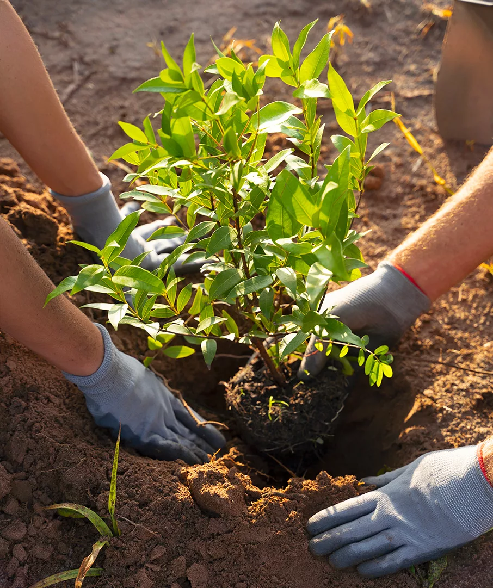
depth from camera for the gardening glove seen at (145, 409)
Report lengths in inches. 37.1 inches
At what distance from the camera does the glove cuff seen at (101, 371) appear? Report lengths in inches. 35.3 inches
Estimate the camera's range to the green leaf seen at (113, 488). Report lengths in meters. 0.824 meters
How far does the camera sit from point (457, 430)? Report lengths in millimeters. 955 millimeters
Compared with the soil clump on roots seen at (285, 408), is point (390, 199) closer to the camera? no
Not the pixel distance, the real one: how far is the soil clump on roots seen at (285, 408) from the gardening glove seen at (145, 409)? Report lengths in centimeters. 17.3 centimeters
